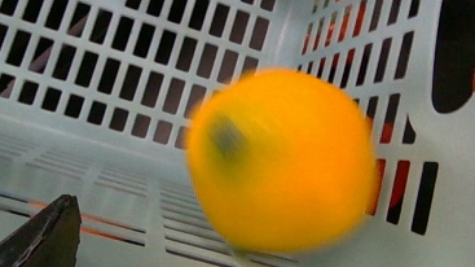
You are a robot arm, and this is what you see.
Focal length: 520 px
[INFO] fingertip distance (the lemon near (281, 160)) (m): 0.092
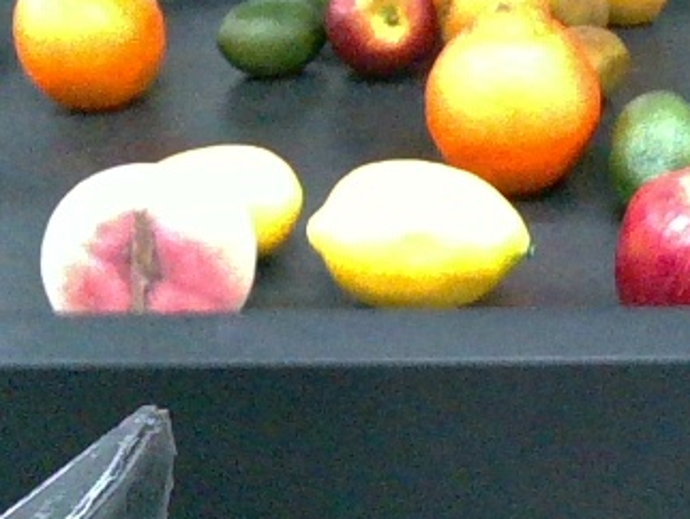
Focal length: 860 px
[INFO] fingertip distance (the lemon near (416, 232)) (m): 0.231
